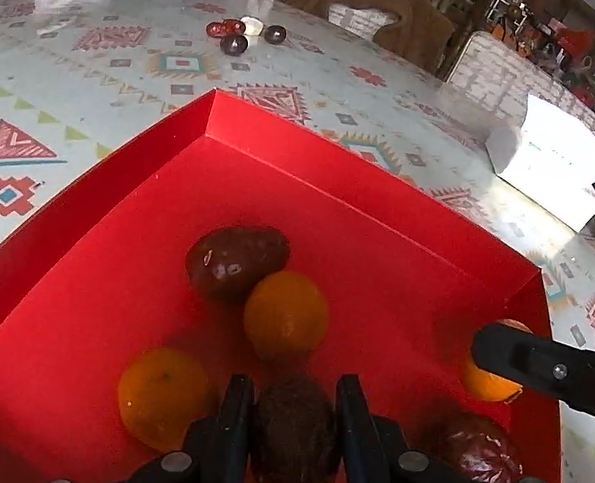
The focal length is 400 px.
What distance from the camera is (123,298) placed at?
5.68 inches

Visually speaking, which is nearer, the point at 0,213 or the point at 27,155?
the point at 0,213

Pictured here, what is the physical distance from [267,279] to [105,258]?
72 millimetres

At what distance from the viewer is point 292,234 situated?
0.669 feet

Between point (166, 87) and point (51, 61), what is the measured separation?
0.112 metres

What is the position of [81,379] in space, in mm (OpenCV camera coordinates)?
(-75, 46, 117)

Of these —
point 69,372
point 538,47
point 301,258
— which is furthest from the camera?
point 538,47

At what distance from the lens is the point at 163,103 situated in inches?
10.17

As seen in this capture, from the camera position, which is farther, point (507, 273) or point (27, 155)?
point (507, 273)

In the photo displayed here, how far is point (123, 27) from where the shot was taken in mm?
348

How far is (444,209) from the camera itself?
0.712ft

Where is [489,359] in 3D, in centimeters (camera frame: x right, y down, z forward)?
(7.0, 4.2, 12.7)

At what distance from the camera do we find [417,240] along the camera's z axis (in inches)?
9.22

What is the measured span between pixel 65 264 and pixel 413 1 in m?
0.867

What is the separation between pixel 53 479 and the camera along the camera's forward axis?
90 millimetres

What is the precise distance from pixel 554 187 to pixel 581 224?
0.220 ft

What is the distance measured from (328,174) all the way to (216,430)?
0.562 ft

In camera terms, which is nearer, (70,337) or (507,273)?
(70,337)

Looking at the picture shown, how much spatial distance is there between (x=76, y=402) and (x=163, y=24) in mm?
410

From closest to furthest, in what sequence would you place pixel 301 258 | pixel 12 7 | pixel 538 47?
1. pixel 301 258
2. pixel 12 7
3. pixel 538 47

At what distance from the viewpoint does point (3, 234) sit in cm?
14.5

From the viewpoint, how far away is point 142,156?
179 millimetres

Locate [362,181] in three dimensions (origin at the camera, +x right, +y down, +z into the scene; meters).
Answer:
(0.037, -0.035, 0.225)
